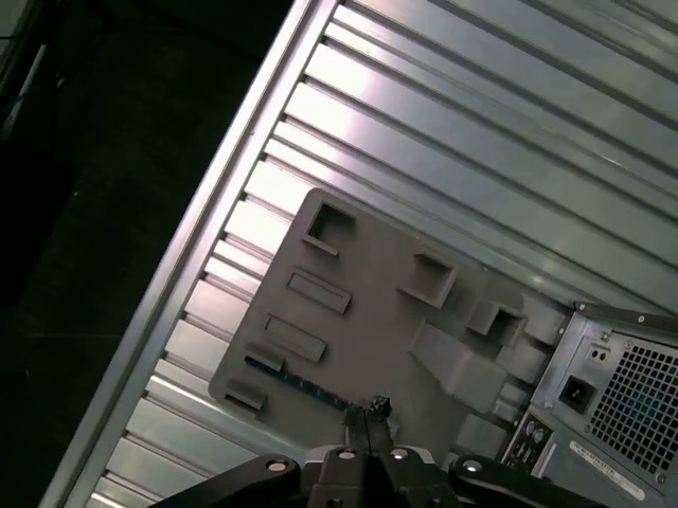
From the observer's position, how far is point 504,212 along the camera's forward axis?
38.1 centimetres

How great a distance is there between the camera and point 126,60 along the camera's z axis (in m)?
1.172

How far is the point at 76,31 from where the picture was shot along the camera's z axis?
1139 millimetres

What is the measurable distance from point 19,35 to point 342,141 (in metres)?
1.116

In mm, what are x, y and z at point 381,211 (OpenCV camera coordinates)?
(40, -44, 379)

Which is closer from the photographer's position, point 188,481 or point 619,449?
point 619,449

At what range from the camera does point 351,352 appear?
1.216 feet

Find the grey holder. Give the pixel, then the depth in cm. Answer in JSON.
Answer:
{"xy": [371, 319], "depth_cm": 37.1}

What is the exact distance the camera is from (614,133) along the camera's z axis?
0.382m

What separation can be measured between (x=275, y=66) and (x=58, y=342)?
3.764ft

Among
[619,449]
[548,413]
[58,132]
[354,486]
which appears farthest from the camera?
[58,132]

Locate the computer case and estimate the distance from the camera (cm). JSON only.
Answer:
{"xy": [620, 386], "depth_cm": 30.4}

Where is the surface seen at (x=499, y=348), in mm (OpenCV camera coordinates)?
(146, 80, 376)

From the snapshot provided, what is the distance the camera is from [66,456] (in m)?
0.372

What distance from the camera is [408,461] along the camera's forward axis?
0.113m

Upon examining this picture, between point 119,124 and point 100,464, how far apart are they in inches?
41.65

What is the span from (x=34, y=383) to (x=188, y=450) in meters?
1.079

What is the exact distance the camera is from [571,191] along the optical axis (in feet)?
1.252

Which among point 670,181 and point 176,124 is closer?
point 670,181
